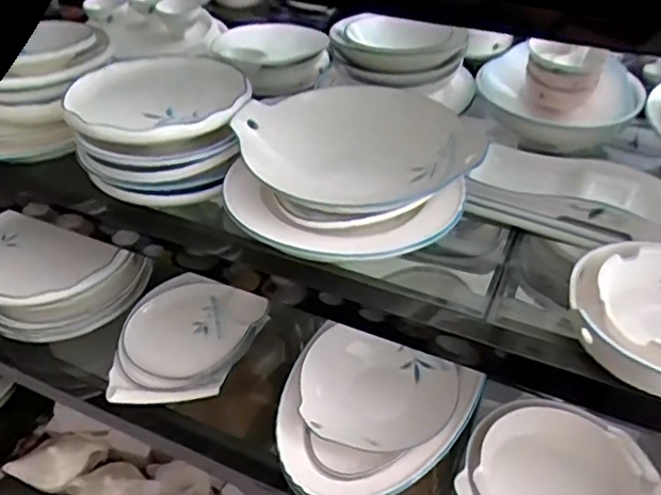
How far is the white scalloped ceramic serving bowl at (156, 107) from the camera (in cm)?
79.4
